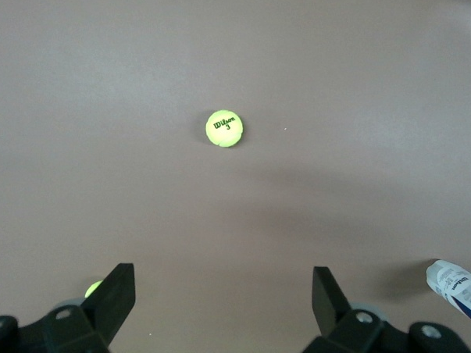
sideways move to the ball seen at [223, 126] (inches; use signs: + is right): -1.0
depth reading for the ball seen at [223, 126] (inches): 21.4
Vertical gripper aim correction toward the ball seen at [223, 126] (wrist cam): up
